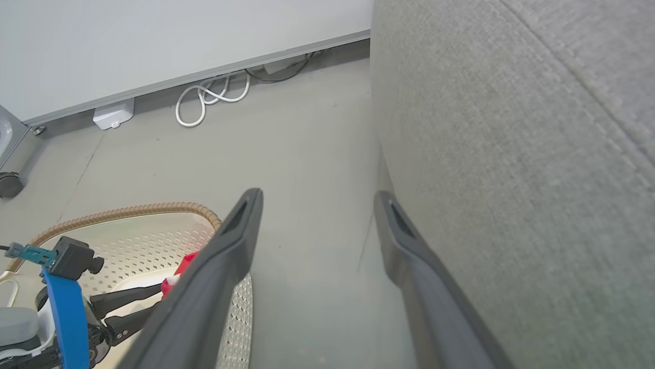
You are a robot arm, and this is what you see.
Guess how far the small white box at <111, 116> is from the lens. In inches, please.
Answer:
27.2
What's the camera's distance to the seat at <531, 123> in inches?
Answer:
4.3
From the camera's point of view, how much farther is pixel <582, 238> than pixel <485, 347> in inches?
Answer:
1.3
Can you measure the seat at <531, 123> to the caster wheel at <6, 184> in inches?
Answer:
37.9
Please tell me whether the caster wheel at <6, 184> or pixel <275, 229> is farther from the camera.
Answer:
caster wheel at <6, 184>
Depth reading at pixel <554, 287> in inches?
Answer:
3.7
In this image, which is closer: pixel <214, 55> or pixel <280, 248>?
Answer:
pixel <280, 248>
